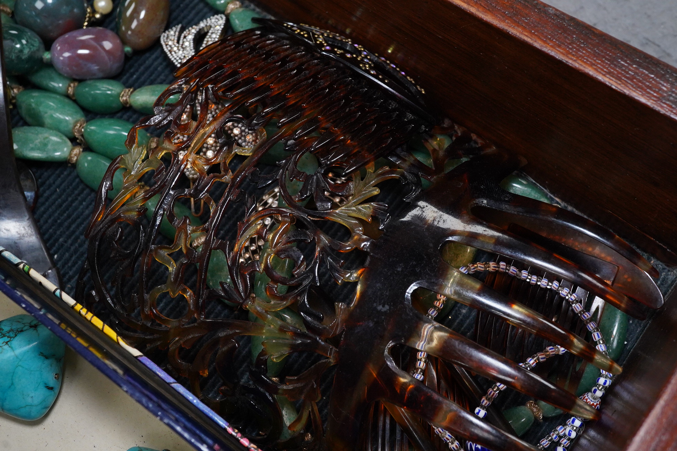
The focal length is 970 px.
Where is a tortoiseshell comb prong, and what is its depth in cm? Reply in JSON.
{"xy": [544, 262], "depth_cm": 28.4}
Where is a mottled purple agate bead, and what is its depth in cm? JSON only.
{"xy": [88, 53], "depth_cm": 37.3}
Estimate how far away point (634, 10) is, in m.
0.446
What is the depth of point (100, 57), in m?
0.374
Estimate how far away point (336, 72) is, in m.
0.331
